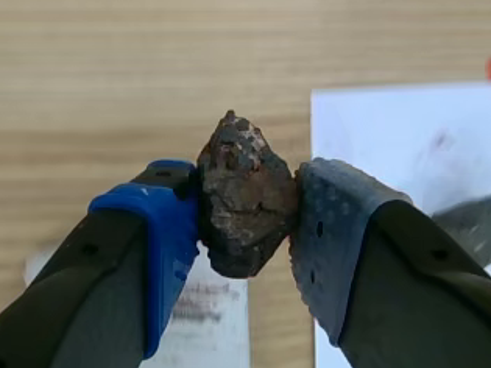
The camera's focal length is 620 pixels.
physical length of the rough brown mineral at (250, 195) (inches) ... 1.4
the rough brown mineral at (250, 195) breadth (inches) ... 0.9
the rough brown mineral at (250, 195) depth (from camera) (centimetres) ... 13.8
